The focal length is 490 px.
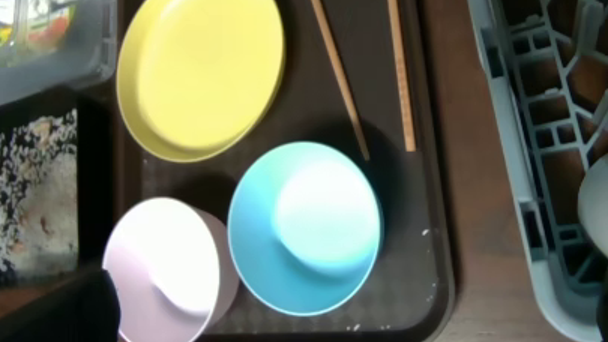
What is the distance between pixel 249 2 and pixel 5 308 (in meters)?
0.412

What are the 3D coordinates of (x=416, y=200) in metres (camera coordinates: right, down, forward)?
(0.083, 0.021, 0.354)

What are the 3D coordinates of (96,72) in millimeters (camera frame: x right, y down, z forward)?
(-212, -102, 515)

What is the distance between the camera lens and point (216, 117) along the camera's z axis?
1.450 feet

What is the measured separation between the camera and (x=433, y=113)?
0.353 m

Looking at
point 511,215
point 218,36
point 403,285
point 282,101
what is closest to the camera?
point 511,215

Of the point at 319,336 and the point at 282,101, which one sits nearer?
the point at 319,336

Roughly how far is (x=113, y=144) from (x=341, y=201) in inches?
10.08

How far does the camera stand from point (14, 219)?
55.6 cm

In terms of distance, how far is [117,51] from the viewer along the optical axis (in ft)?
1.669

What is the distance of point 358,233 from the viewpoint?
0.367 meters

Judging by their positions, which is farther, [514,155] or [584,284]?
[584,284]

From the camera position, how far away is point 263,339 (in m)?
0.399

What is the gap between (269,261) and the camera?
0.381m

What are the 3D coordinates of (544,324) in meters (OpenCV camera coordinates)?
(0.155, 0.099, 0.309)

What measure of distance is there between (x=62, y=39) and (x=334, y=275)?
341 millimetres

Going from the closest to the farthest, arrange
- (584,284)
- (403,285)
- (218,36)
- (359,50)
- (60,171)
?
(584,284)
(403,285)
(359,50)
(218,36)
(60,171)

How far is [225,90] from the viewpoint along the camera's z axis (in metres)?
0.440

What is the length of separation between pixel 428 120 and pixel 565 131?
0.093 metres

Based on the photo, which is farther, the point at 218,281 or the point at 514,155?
the point at 218,281

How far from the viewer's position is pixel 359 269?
0.355m

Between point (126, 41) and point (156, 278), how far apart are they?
225 millimetres

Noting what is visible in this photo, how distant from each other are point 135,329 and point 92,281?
1.147ft
